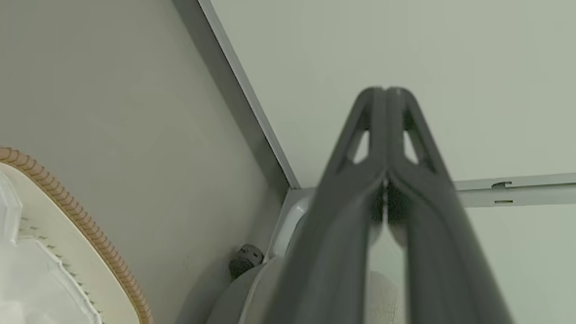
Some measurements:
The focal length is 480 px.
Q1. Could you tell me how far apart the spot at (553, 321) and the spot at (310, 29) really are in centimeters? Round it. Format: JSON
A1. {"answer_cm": 92}

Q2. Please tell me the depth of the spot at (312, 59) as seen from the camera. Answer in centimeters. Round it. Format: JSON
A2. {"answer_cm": 76}

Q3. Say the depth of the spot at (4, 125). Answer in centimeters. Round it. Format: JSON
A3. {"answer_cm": 55}

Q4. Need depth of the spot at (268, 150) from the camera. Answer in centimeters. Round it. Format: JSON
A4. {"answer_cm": 105}

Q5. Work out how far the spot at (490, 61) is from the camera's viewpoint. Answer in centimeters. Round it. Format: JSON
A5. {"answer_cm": 67}

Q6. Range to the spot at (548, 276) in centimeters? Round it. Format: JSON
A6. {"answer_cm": 100}

